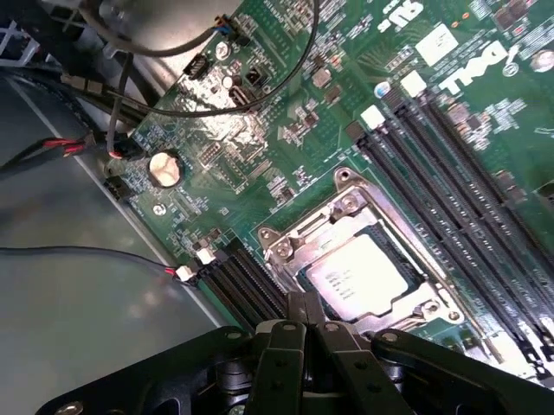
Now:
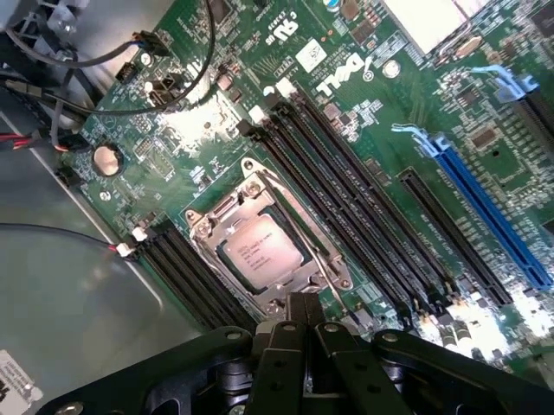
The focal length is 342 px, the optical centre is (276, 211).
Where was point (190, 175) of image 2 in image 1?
[268, 188]
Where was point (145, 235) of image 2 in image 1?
[213, 257]
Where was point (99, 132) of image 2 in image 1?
[157, 136]
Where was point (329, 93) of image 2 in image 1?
[455, 91]
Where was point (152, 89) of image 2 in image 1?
[233, 85]
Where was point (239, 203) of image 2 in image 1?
[331, 221]
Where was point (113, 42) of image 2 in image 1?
[179, 31]
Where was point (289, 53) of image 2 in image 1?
[408, 42]
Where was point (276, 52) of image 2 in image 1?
[391, 40]
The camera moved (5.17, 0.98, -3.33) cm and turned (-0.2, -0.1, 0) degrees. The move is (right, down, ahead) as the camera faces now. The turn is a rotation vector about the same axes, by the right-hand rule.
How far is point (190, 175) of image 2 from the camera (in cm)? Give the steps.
In image 1: (268, 188)
Lens distortion: small
Corrected for the turn = (268, 188) rotated by (0.2, 0.1, 0) degrees = (269, 187)
Shift in x = 269 - 190 = 79 px
Pixels from centre = 269 - 276 = -7 px
Depth = (focal length · move right - pixels from centre · move ahead) / shift = (342 · 5.17 - (-7) · (-3.33)) / 79 = (1768.14 - 23.31) / 79 = 1744.83 / 79 = 22.1 cm
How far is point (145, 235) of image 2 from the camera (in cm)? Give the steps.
In image 1: (213, 257)
Lens distortion: small
Corrected for the turn = (213, 257) rotated by (0.2, 0.1, 0) degrees = (214, 256)
Shift in x = 214 - 145 = 69 px
Pixels from centre = 214 - 276 = -62 px
Depth = (focal length · move right - pixels from centre · move ahead) / shift = (342 · 5.17 - (-62) · (-3.33)) / 69 = (1768.14 - 206.46) / 69 = 1561.68 / 69 = 22.6 cm
